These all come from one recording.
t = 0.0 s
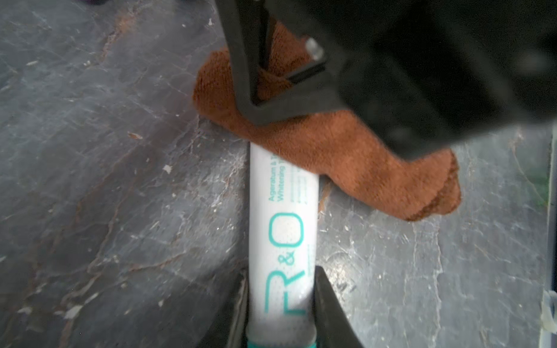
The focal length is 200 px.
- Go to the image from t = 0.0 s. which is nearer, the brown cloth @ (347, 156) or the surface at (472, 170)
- The brown cloth @ (347, 156).
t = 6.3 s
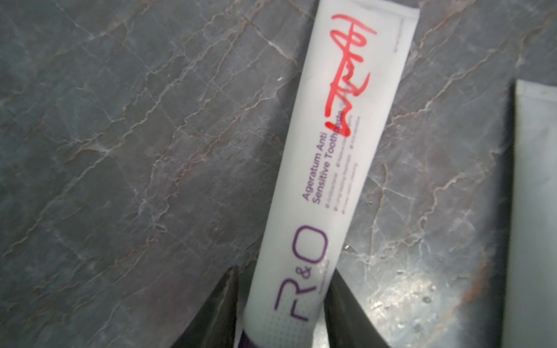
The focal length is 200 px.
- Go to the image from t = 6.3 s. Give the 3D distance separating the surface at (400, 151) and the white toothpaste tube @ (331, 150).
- 4.0 cm.
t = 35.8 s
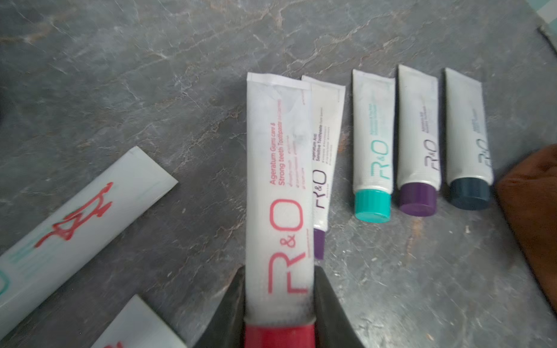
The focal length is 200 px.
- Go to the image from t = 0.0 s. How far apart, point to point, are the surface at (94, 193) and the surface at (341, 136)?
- 11.9 cm.
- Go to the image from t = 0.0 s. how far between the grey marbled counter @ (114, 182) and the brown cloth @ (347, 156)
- 11.6 cm.
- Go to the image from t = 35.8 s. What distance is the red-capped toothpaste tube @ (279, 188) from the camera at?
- 9.0 cm.
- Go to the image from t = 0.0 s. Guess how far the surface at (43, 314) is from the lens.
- 7.7 cm.
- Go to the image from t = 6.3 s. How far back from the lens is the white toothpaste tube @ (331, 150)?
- 7.8 cm.
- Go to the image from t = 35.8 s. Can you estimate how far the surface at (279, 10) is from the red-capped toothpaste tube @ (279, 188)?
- 24.2 cm.
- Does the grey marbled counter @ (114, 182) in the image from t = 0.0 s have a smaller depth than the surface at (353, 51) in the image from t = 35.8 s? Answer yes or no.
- Yes.
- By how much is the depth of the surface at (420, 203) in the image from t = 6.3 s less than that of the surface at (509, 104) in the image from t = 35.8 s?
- 15.7 cm.
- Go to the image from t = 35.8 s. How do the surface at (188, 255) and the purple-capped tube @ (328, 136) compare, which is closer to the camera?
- The surface at (188, 255).
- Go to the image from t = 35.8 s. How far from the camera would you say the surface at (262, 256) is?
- 8.0 cm.
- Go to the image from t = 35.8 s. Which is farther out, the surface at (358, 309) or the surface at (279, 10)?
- The surface at (279, 10).
